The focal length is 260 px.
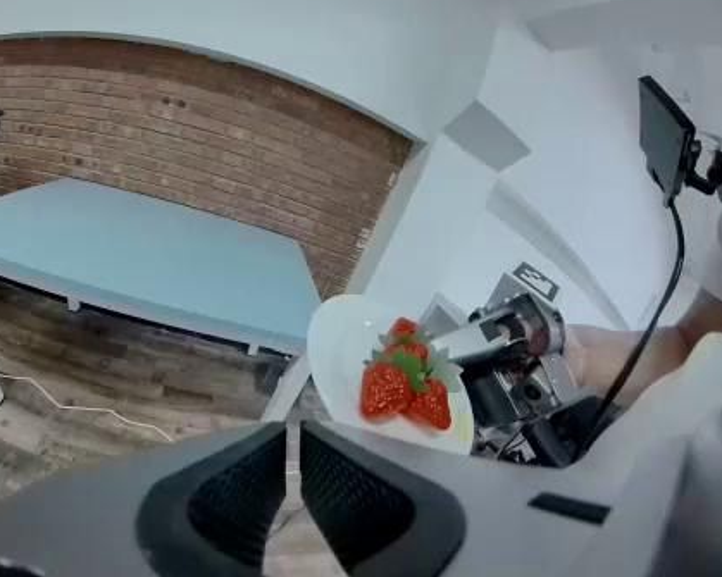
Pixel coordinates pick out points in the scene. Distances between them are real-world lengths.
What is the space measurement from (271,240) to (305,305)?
515mm

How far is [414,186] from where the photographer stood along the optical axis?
1145 mm

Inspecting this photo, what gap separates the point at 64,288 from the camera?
0.305 metres

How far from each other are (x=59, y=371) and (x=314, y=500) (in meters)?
1.387

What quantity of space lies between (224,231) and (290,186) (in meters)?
0.384

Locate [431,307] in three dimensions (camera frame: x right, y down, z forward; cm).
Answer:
(39.9, 10.4, 149.7)

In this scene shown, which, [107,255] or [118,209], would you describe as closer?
[107,255]

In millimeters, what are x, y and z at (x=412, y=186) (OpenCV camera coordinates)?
(241, -450, 1158)

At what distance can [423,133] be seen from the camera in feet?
3.585

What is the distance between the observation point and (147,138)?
790mm

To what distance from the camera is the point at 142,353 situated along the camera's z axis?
0.970 meters

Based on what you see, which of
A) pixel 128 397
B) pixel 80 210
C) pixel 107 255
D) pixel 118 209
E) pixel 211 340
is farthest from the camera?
pixel 211 340

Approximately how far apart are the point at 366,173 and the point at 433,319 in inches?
34.18

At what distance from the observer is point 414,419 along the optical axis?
187 mm

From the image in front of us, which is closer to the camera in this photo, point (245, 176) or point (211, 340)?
point (245, 176)

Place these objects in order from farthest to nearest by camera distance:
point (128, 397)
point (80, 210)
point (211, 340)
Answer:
point (211, 340), point (128, 397), point (80, 210)

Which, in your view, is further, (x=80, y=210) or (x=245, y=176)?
(x=245, y=176)

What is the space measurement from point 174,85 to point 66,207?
2.221ft

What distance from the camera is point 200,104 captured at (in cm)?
82.5

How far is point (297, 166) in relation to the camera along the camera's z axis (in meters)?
1.092

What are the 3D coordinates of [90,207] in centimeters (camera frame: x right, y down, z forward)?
(-88.8, -30.0, 56.3)

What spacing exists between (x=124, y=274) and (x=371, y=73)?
3.716 feet

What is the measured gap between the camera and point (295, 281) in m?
0.801
